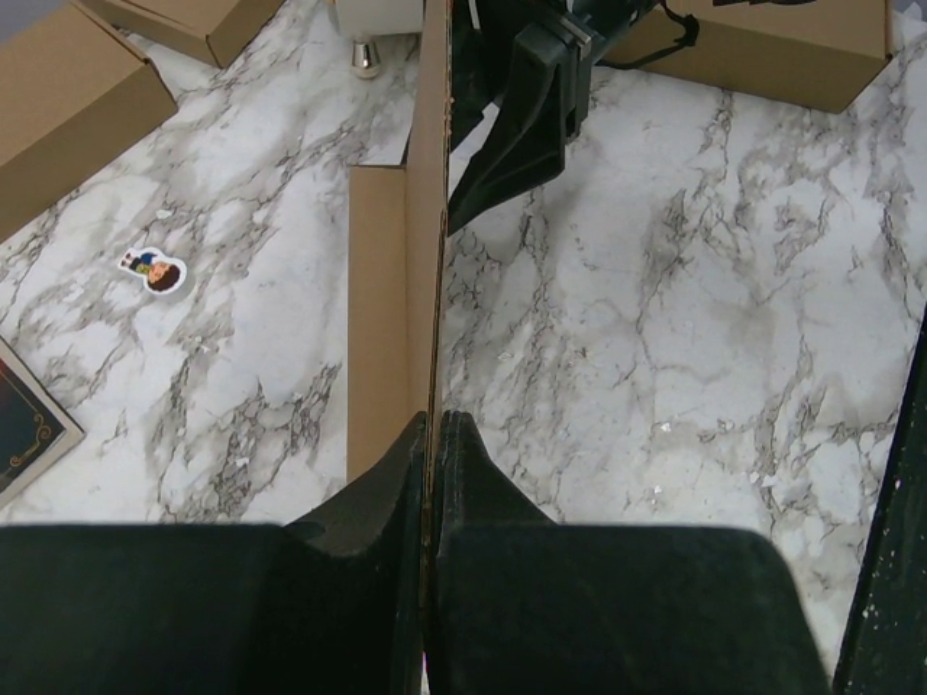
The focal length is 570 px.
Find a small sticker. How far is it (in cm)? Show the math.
Position in the image: (162, 274)
Edges: (145, 285), (161, 253)
Apparent size = sqrt((161 - 145)**2 + (285 - 253)**2) = 36 px
Real size ~ 2.6 cm
Distance = focal length * real size / apparent size = 570 * 2.6 / 36 = 41.2 cm
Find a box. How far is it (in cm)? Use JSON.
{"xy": [81, 93], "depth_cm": 40.4}
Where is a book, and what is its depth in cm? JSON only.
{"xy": [39, 433], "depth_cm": 35.7}
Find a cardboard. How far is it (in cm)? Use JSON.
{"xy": [210, 29], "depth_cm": 45.1}
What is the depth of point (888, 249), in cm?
45.4
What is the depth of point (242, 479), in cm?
37.2
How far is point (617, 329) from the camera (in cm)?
42.0
